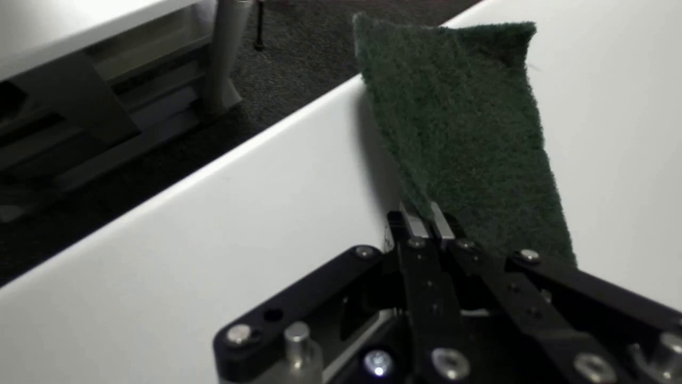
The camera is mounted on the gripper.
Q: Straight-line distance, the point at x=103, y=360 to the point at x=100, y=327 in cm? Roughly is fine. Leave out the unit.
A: 1
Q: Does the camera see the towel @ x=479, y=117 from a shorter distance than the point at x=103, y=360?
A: no
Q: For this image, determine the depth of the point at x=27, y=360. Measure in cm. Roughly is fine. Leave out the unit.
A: 12
